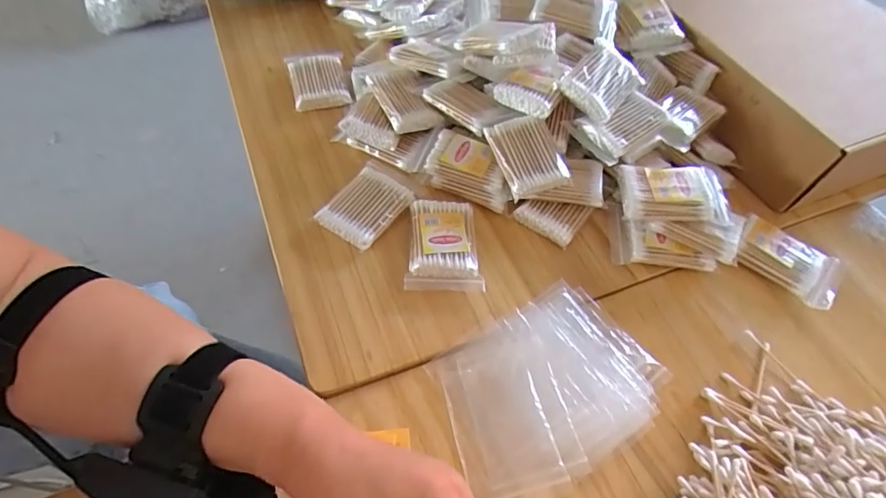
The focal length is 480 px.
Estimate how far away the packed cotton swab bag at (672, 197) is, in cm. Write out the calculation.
Edge pixels: (620, 192), (725, 196)
True size ≈ 9.5 cm
Size in pixels = sqrt((725 - 620)^2 + (196 - 192)^2) = 105 px
Depth = focal length * true size / size in pixels = 480 * 9.5 / 105 = 43.4 cm
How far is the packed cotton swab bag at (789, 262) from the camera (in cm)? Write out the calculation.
Edge pixels: (740, 238), (837, 290)
True size ≈ 10.1 cm
Size in pixels = sqrt((837 - 740)^2 + (290 - 238)^2) = 110 px
Depth = focal length * true size / size in pixels = 480 * 10.1 / 110 = 44.1 cm
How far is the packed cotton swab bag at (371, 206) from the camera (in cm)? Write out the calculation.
Edge pixels: (396, 172), (336, 235)
True size ≈ 8.0 cm
Size in pixels = sqrt((396 - 336)^2 + (235 - 172)^2) = 87 px
Depth = focal length * true size / size in pixels = 480 * 8.0 / 87 = 44.1 cm
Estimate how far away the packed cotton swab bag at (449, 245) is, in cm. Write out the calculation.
Edge pixels: (444, 201), (444, 290)
True size ≈ 7.8 cm
Size in pixels = 290 - 201 = 89 px
Depth = focal length * true size / size in pixels = 480 * 7.8 / 89 = 42.1 cm
